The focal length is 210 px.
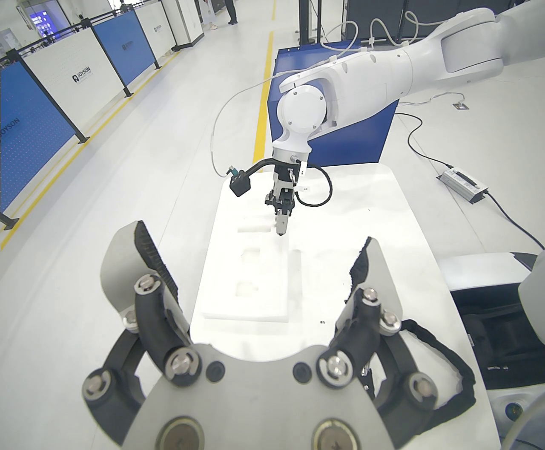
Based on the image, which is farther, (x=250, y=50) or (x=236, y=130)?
(x=250, y=50)

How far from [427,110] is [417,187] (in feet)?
3.777

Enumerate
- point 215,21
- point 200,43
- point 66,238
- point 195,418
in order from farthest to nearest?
point 215,21
point 200,43
point 66,238
point 195,418

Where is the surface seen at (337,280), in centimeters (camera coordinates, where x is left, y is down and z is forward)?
(-18.6, 12.6, 49.2)

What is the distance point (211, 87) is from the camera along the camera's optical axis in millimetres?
2978

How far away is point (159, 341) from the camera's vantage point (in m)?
0.068

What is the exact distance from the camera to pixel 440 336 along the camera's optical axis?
0.387 m

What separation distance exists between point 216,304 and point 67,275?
5.147ft

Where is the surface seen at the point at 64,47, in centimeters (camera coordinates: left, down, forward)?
(256.1, -236.5, 230.8)

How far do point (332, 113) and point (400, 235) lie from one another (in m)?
0.382

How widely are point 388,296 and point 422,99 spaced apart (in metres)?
2.882

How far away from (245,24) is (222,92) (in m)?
4.455

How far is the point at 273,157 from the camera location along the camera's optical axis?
0.410 meters

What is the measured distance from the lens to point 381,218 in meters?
0.577

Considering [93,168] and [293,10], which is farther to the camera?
[293,10]

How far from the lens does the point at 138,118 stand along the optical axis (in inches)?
109.72

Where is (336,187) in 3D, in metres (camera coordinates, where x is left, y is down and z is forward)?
(-0.252, -0.138, 0.677)

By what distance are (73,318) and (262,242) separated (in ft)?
4.572

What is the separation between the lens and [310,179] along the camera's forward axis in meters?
0.720

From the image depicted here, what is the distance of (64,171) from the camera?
231.0 cm

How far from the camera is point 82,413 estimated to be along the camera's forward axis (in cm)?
85.7

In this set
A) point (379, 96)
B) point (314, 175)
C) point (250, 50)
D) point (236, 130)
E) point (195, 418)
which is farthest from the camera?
point (250, 50)

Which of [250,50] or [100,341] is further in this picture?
[250,50]
